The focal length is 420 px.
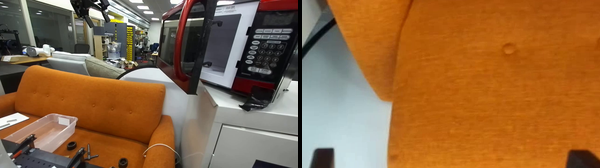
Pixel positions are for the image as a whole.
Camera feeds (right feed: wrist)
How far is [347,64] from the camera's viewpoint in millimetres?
1084

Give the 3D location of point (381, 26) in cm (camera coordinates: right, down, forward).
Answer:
(-15.7, -13.0, 94.9)

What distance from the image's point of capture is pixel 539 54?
864 mm

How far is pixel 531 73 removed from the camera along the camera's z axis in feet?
2.77

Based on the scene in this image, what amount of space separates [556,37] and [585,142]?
0.732ft

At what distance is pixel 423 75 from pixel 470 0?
0.21 meters

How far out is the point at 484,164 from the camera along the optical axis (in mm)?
782

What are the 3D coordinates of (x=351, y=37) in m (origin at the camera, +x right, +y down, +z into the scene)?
(-0.224, -0.107, 0.946)

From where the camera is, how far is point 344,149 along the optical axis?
40.16 inches

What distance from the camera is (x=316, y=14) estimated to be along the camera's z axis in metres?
0.92

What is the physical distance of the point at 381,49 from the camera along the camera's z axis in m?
0.97

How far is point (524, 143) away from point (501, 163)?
53 mm

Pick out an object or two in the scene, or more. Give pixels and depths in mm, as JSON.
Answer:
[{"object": "orange couch", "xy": [551, 93], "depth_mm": 815}]

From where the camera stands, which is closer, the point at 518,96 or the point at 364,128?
the point at 518,96

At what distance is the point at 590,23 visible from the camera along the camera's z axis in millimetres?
883

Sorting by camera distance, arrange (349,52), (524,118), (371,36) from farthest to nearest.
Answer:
(349,52)
(371,36)
(524,118)

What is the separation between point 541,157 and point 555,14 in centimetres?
30.9

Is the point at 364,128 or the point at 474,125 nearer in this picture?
the point at 474,125
